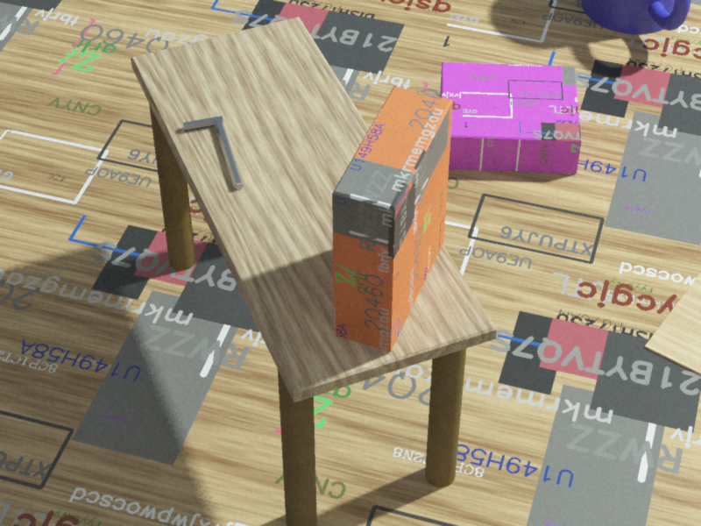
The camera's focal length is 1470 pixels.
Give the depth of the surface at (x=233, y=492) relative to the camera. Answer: About 0.716 meters.
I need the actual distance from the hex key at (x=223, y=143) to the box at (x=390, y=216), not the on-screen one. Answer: About 0.163 meters.
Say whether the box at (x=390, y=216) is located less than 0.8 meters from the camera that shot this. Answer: Yes.
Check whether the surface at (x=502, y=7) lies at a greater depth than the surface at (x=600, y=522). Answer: Yes.
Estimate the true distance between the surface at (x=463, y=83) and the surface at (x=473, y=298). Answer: About 0.290 meters.
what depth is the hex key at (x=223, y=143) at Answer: About 0.692 meters.
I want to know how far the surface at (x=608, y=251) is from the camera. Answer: About 0.830 meters.
